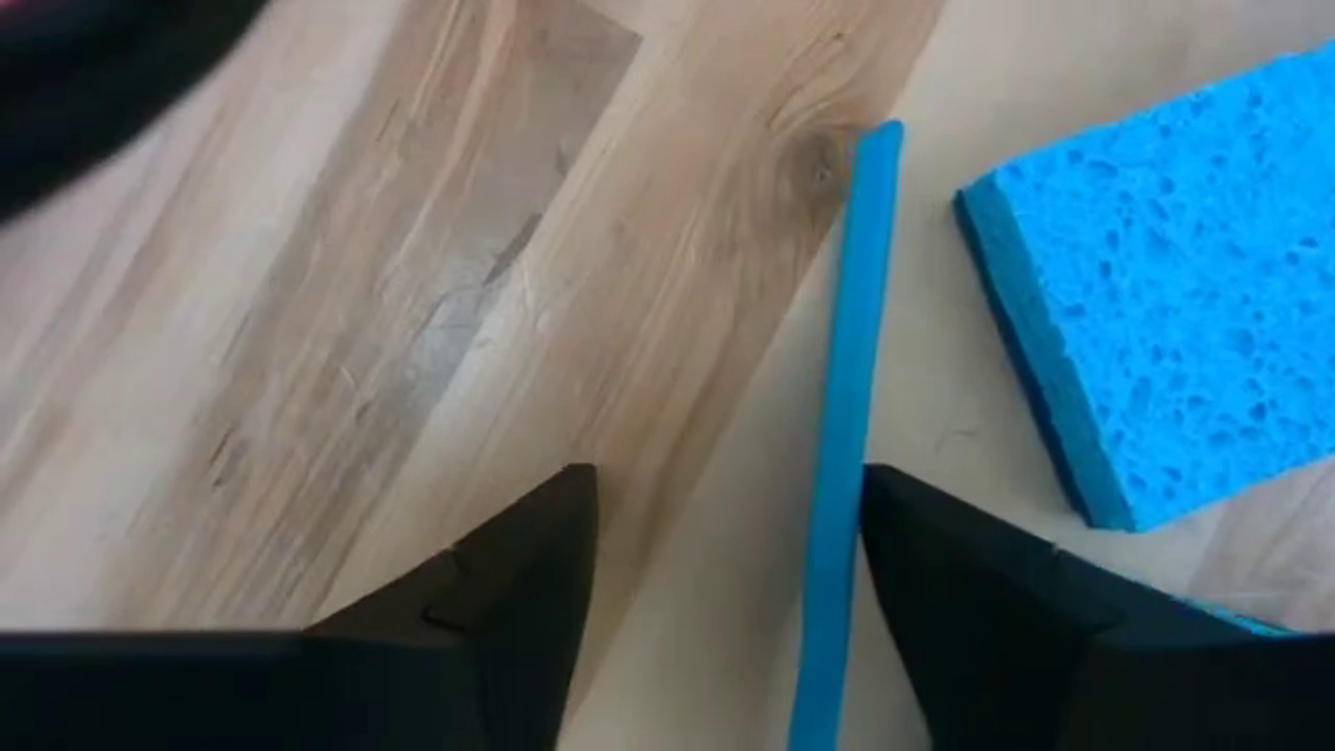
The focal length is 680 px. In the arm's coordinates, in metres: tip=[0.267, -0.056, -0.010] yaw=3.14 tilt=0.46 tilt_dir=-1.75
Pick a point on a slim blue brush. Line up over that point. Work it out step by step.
Slim blue brush: at (843, 418)
Spot straight below the gripper: (732, 499)
Gap right in the image ≈ 0.015 m
Gap up in the image ≈ 0.013 m
Image right, in the arm's axes = (cos(yaw), sin(yaw)) = (cos(3.14), sin(3.14)) = (-1.000, 0.002)
Image up, in the arm's axes = (-sin(yaw), cos(yaw)) = (-0.002, -1.000)
Move = gap right · image right + gap up · image up = 0.015 · (-1.000, 0.002) + 0.013 · (-0.002, -1.000) = (-0.015, -0.013) m
Target = tip + move = (0.267, -0.056) + (-0.015, -0.013) = (0.252, -0.069) m
Length of the move = √((-0.015)² + (-0.013)²) = 0.01985 m
Already lined up (within 0.02 m)? 0.01985 < 0.02, so yes
